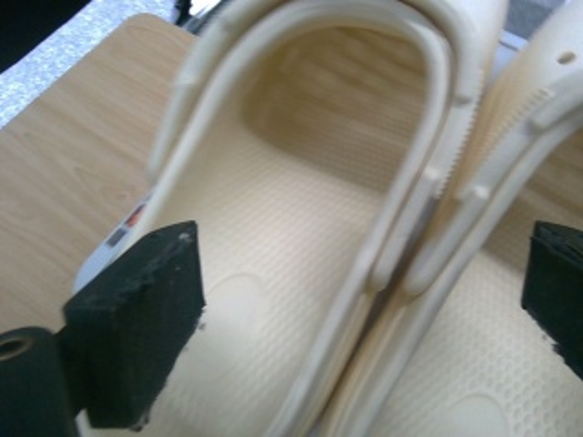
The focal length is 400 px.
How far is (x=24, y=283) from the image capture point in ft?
1.230

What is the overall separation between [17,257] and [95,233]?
71 mm

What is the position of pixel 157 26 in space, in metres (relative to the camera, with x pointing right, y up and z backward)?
(-0.155, 0.225, -0.477)

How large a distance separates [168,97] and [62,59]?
104.5 centimetres

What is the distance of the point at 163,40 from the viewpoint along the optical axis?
0.469 metres

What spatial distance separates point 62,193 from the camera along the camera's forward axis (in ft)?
1.336

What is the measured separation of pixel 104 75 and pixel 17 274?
227 millimetres

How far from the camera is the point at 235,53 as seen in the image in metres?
0.127

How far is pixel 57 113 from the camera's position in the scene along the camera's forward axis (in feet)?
1.458

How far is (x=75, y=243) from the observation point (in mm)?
386

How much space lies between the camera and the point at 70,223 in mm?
394

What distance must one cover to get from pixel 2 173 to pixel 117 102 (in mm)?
131

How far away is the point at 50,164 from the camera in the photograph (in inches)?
16.58

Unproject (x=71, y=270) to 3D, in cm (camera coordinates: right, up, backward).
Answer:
(-19.7, -4.7, -37.6)

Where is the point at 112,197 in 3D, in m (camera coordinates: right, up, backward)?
(-0.173, 0.020, -0.401)

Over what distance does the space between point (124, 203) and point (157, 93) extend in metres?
0.130

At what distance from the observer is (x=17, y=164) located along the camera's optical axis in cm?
42.4
